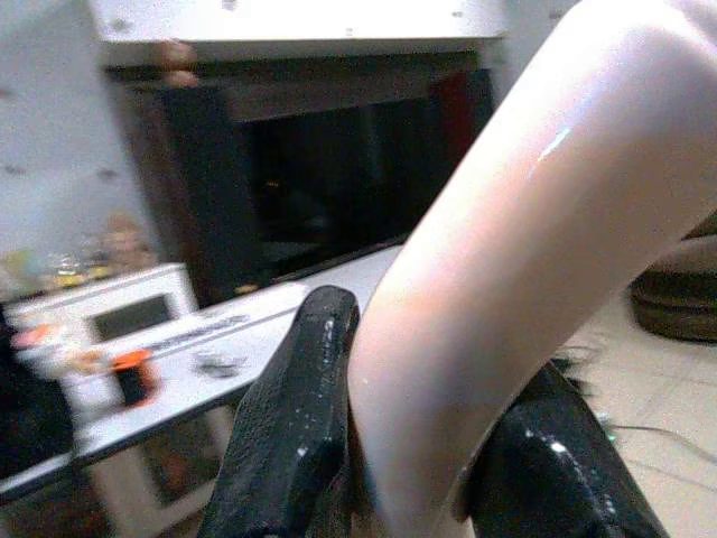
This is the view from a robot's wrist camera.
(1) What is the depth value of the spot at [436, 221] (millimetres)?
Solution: about 62 millimetres
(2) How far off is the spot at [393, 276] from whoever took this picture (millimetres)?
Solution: about 65 millimetres
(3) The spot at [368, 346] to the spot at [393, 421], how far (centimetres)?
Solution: about 1.1 centimetres
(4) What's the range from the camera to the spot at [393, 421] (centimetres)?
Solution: about 6.1 centimetres
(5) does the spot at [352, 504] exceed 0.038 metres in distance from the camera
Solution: yep
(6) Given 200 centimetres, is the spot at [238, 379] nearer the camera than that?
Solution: yep
